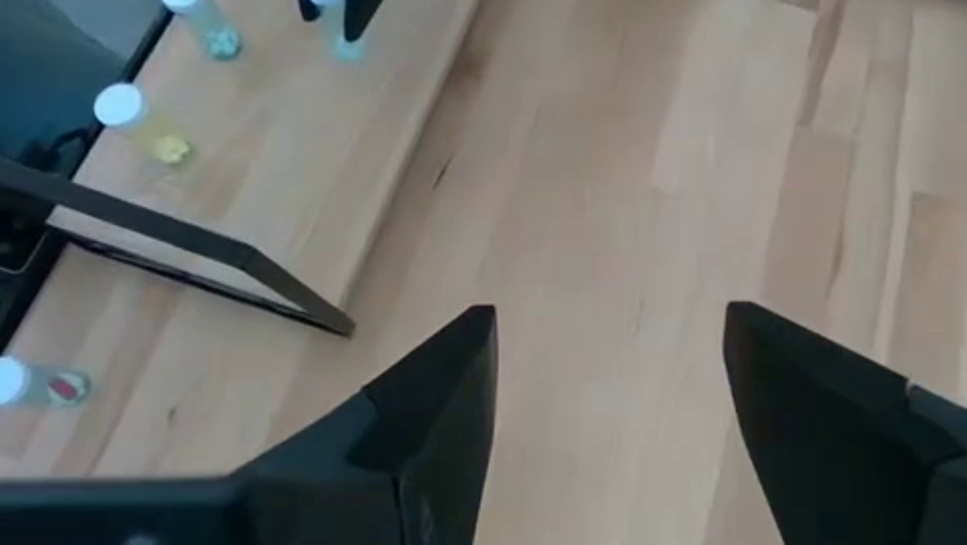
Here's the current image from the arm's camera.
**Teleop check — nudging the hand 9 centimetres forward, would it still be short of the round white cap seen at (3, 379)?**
yes

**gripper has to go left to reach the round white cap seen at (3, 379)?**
yes

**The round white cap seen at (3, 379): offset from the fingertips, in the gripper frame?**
left: 32.1 centimetres / down: 15.2 centimetres / forward: 21.1 centimetres

